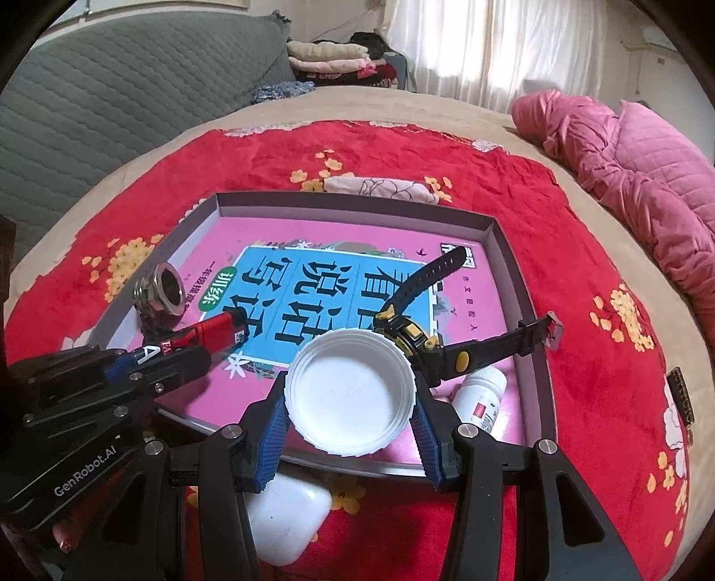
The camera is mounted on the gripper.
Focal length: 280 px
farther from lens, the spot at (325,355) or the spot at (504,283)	spot at (504,283)
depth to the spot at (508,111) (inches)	71.1
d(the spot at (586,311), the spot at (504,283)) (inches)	4.3
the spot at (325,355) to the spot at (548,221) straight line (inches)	14.5
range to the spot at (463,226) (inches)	9.7
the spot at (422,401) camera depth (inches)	3.7
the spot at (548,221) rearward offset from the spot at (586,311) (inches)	4.0
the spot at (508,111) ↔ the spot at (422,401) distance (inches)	115.4
